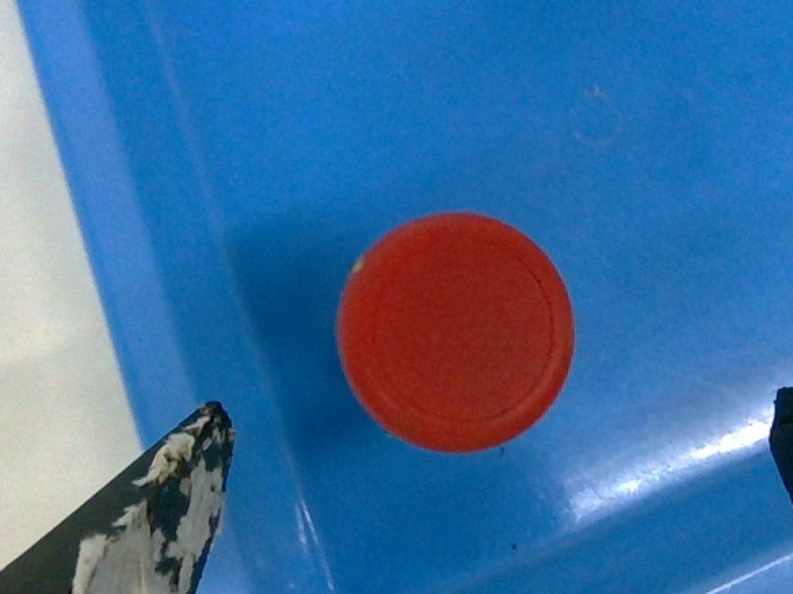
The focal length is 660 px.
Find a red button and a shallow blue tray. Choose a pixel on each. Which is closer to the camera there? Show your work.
Red button: pixel (454, 332), depth: about 10.6 cm
Shallow blue tray: pixel (731, 160), depth: about 20.1 cm
Compare the depths: 10.6 < 20.1
Answer: red button
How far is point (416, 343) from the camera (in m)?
0.104
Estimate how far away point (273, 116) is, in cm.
18.4
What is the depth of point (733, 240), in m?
0.197
